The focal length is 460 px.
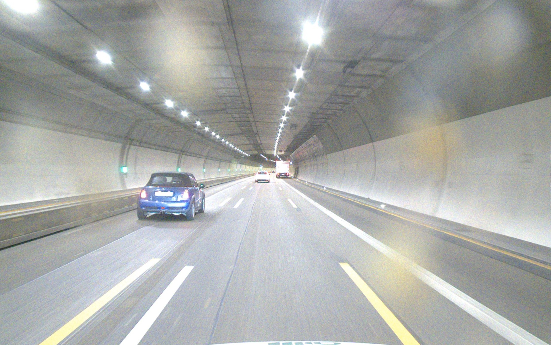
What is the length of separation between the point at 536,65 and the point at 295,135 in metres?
40.7

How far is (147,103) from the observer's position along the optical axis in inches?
996

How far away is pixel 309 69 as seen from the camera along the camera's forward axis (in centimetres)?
1690

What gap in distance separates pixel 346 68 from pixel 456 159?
15.9 ft

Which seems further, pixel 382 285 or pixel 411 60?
pixel 411 60

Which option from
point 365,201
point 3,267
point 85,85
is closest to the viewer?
point 3,267

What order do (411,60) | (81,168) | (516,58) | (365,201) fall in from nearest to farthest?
(516,58), (411,60), (365,201), (81,168)

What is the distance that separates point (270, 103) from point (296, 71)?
1024cm

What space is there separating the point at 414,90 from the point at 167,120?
19.8 m

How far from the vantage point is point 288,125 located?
4009 centimetres

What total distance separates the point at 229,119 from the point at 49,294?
30.8 metres

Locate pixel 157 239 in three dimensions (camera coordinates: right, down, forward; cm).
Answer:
(-270, 147, 1025)

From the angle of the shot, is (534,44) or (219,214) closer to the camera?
(534,44)

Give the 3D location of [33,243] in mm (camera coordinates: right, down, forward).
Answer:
(-5045, 1443, 9482)

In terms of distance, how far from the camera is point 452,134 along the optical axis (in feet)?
48.6

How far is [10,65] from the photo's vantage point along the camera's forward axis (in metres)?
15.2

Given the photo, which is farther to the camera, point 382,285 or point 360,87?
point 360,87

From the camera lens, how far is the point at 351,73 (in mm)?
17736

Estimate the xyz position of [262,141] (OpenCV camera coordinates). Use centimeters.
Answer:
(-244, -372, 6535)

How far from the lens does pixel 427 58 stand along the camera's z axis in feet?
45.9

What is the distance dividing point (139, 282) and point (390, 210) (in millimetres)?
13211

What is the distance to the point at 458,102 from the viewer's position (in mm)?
13760

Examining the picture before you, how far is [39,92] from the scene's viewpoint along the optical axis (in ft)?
59.0
